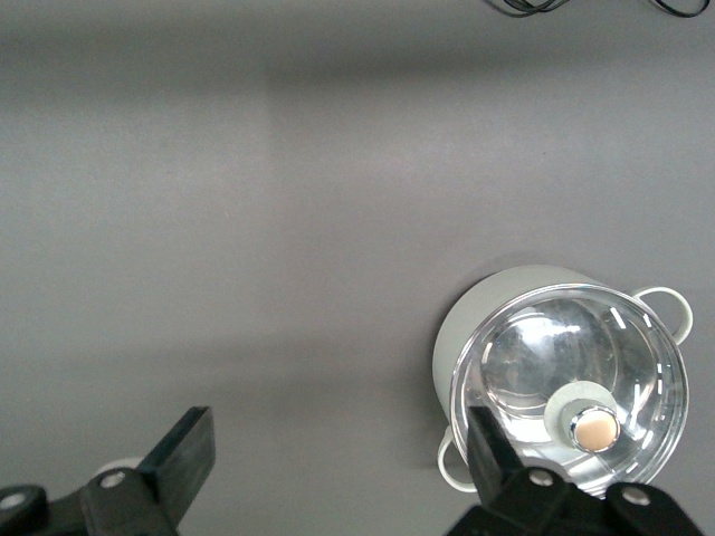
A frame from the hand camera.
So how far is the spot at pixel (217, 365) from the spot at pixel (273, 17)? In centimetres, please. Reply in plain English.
It's about 45 cm.
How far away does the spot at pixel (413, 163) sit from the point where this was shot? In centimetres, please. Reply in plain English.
54 cm from the camera.
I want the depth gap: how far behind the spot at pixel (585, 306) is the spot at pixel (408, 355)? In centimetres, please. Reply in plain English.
Close to 9 cm.
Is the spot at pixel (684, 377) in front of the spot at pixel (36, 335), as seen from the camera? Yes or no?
Yes.
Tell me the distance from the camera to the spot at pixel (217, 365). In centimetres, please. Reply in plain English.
The depth is 58 cm.
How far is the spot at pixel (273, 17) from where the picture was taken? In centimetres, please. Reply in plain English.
It's roughly 52 cm from the lens.
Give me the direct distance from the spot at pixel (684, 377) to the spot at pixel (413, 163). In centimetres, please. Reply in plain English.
Roughly 37 cm.
